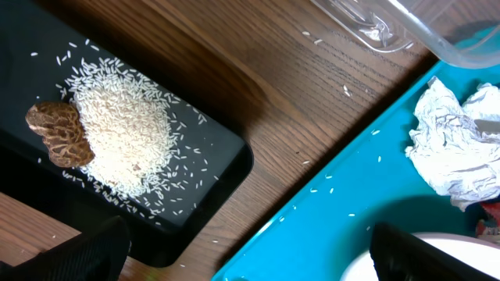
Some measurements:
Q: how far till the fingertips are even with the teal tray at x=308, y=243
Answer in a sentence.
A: I'd say 5.5in.
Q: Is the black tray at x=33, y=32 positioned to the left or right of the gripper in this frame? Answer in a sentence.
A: I'd say left.
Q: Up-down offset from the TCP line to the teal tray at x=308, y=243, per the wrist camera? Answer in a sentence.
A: Move 6.3in down.
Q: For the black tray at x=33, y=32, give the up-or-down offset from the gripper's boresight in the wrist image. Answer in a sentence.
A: It's 2.4in up.
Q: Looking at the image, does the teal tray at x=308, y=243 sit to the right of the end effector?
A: Yes
